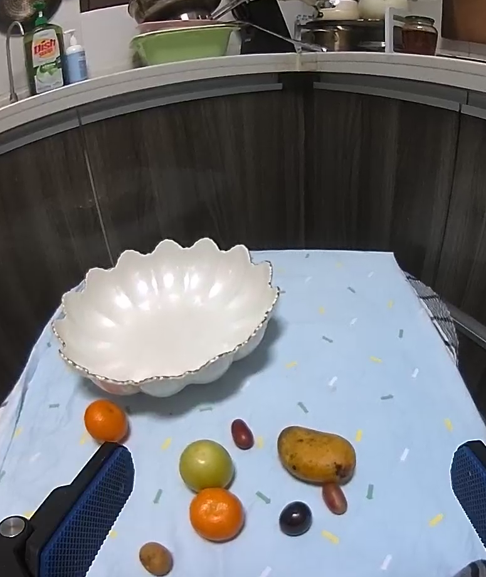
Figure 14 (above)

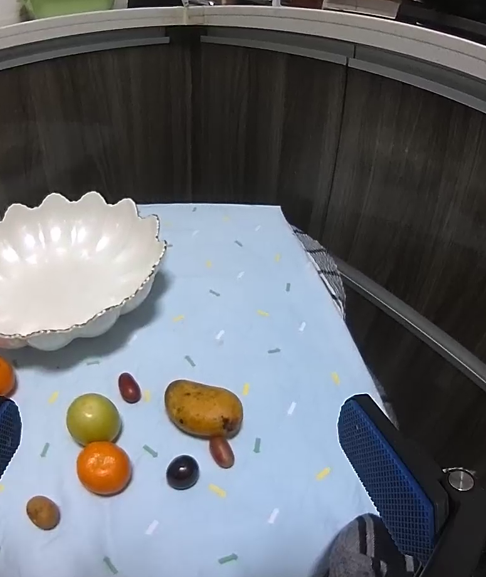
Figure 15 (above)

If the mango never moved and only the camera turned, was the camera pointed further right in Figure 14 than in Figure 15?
no
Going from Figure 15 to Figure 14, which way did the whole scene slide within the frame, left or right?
right
